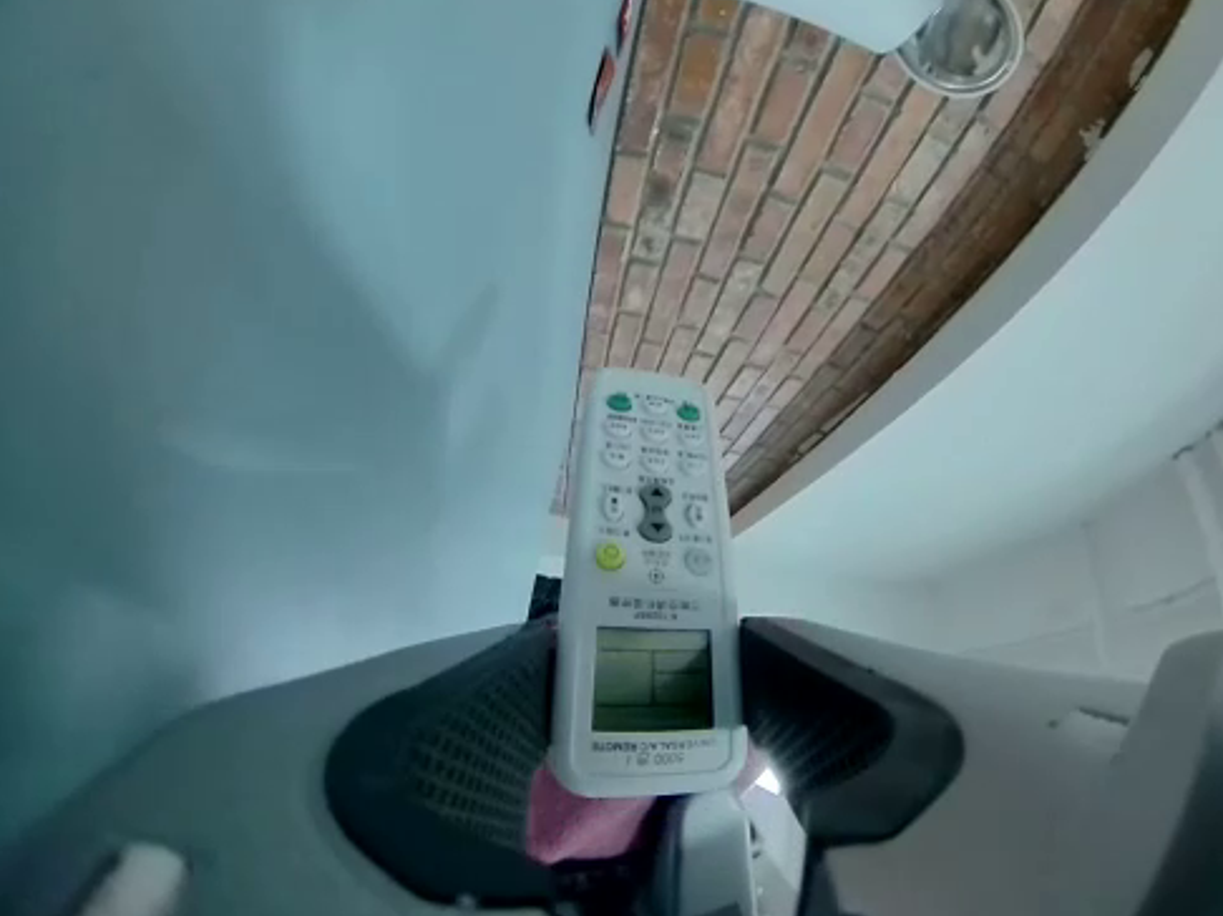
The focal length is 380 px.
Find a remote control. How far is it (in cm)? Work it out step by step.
Pixel: (642, 582)
Opposite edges: (563, 581), (731, 593)
Size in the image = √((731 - 563)² + (593 - 581)²) = 168 px
Physical size ≈ 4.4 cm
Distance = focal length × physical size / size in the image = 380 × 4.4 / 168 = 10.0 cm
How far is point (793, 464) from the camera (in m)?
1.132
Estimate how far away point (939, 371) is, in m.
0.605
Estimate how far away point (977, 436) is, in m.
0.725
